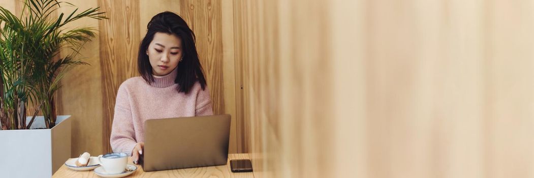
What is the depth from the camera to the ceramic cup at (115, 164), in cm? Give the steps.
Edges: (99, 163), (127, 163)
Physical size across the line of sight: about 9.8 cm
Size in the image = 127 - 99 = 28 px
Focal length: about 470 px
Distance from the camera = focal length * physical size / size in the image = 470 * 9.8 / 28 = 164.5 cm
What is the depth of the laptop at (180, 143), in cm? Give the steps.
Edges: (144, 146), (229, 140)
Physical size across the line of sight: about 30.7 cm
Size in the image = sqrt((229 - 144)^2 + (146 - 140)^2) = 85 px
Distance from the camera = focal length * physical size / size in the image = 470 * 30.7 / 85 = 169.8 cm
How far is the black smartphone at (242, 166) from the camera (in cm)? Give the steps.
Edges: (230, 166), (252, 165)
Physical size across the line of sight: about 8.3 cm
Size in the image = sqrt((252 - 230)^2 + (166 - 165)^2) = 22 px
Distance from the camera = focal length * physical size / size in the image = 470 * 8.3 / 22 = 177.3 cm
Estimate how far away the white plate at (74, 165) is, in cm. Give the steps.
Edges: (64, 165), (99, 162)
Physical size across the line of sight: about 13.2 cm
Size in the image = sqrt((99 - 64)^2 + (165 - 162)^2) = 35 px
Distance from the camera = focal length * physical size / size in the image = 470 * 13.2 / 35 = 177.3 cm
